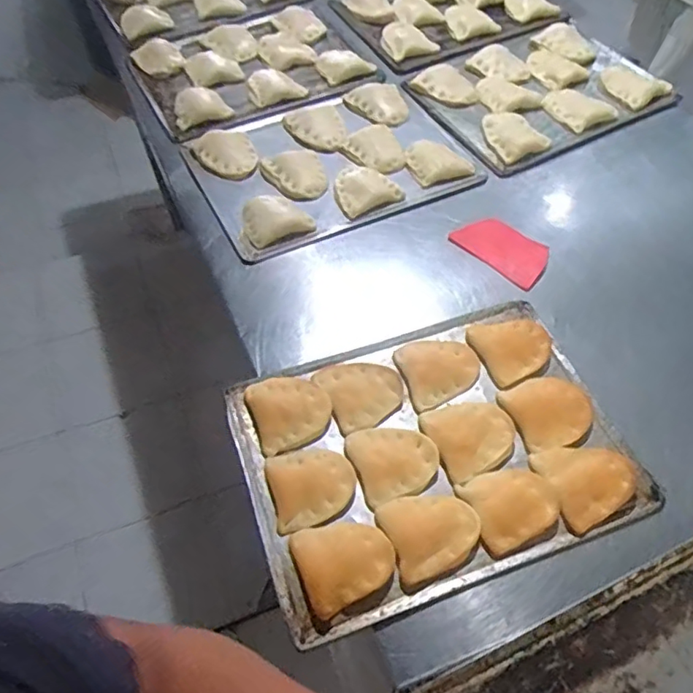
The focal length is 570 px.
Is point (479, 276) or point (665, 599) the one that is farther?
point (479, 276)

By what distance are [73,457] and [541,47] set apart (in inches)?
60.23

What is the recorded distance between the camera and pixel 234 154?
3.285 ft

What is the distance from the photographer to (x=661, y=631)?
1.906ft

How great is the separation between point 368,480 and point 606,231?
0.572 metres

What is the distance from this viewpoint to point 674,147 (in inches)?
40.74

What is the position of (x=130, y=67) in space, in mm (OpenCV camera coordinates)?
(-441, -569, 1170)

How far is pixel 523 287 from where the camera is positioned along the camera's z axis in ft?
2.815

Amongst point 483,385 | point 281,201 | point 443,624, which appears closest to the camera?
point 443,624

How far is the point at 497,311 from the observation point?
2.685 feet

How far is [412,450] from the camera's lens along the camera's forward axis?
2.241 ft

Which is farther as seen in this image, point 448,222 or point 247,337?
point 448,222

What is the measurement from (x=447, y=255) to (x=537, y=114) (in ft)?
1.357

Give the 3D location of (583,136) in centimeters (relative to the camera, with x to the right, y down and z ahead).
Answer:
(43.8, -38.9, 105.8)

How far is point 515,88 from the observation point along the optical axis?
3.656 feet

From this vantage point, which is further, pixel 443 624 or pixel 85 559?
pixel 85 559

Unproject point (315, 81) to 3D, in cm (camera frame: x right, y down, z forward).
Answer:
(-6.2, -53.8, 116.3)

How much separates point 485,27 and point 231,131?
64.1 centimetres

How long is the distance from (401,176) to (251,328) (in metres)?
0.403

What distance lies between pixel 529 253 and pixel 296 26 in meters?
0.776

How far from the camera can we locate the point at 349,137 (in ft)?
3.462

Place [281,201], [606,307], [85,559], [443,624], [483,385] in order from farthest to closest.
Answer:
[85,559] → [281,201] → [606,307] → [483,385] → [443,624]

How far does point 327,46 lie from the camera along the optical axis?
122.9 centimetres
